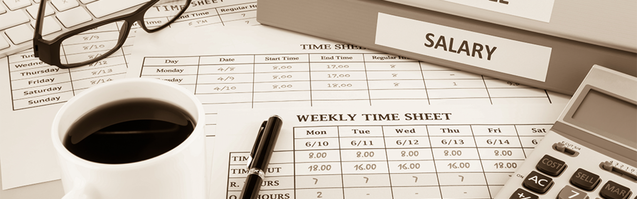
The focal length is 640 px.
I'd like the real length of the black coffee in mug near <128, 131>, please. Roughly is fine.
7 cm

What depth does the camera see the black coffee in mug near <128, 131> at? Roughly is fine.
35 cm

